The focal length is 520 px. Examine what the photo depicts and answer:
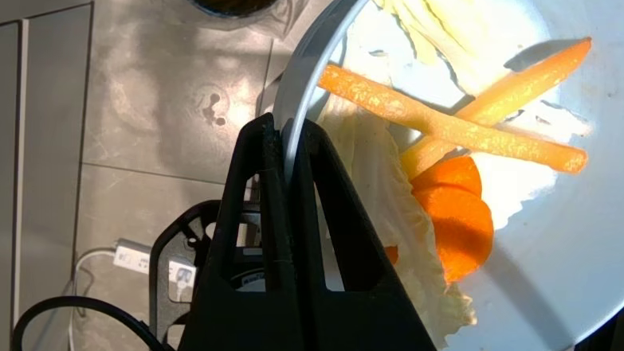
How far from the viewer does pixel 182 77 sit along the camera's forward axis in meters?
1.06

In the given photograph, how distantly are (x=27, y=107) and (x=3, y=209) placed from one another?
139mm

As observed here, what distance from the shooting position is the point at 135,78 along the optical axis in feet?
3.41

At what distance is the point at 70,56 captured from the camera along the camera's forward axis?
806 millimetres

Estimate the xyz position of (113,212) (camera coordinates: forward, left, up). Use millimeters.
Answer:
(1155, 458, -87)

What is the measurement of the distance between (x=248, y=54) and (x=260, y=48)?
1.12 inches

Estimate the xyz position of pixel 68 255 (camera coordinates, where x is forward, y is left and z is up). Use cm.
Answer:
(103.4, 50.8, -17.0)

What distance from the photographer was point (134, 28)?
39.34 inches

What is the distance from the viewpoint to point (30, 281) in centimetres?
79.2

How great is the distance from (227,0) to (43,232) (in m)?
0.49

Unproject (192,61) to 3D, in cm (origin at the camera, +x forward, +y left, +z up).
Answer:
(104.5, 24.7, 23.6)

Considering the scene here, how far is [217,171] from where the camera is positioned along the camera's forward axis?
114.6 cm

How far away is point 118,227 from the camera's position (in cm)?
117.1

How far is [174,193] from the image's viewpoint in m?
1.16

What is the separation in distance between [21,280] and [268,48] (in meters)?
0.64

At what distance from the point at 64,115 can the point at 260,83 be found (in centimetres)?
41.1

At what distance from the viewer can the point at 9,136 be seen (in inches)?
23.47
